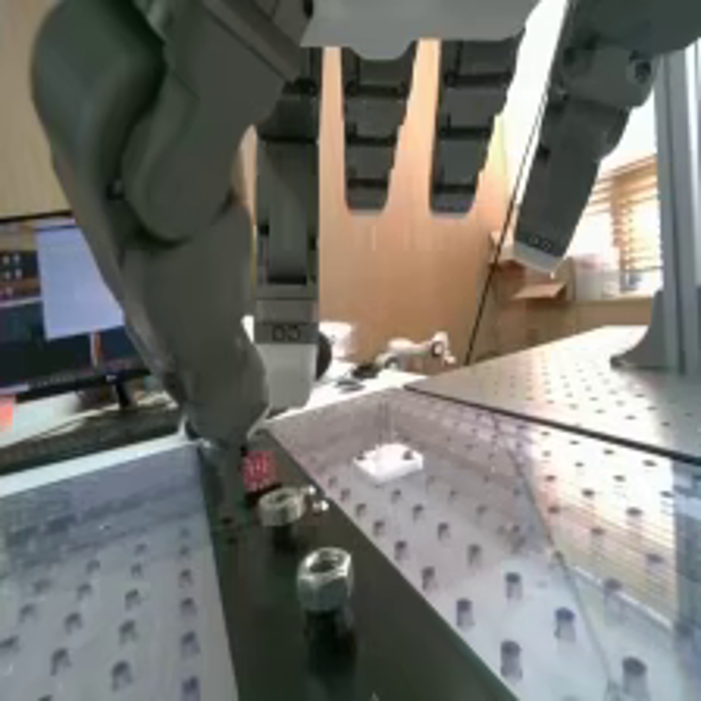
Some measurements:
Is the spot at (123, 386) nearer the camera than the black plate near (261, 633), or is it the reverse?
The black plate near (261, 633)

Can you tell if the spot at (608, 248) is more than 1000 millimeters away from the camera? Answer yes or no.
Yes

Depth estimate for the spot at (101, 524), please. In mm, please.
Roughly 303 millimeters

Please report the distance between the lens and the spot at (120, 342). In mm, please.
Roughly 1004 millimeters

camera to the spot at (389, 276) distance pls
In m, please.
Roughly 3.045 meters

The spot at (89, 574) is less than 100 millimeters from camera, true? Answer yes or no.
No

